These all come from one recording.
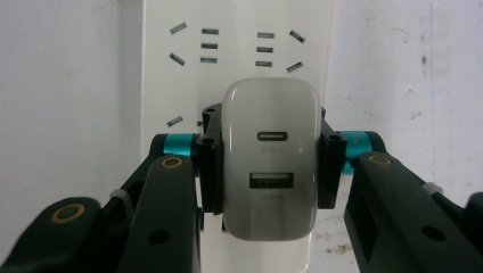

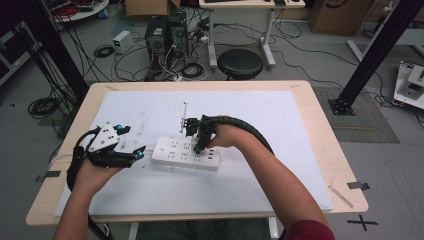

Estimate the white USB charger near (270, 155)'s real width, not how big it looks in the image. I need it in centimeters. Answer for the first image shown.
2.4
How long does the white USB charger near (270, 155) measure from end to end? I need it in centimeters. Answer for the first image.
4.4
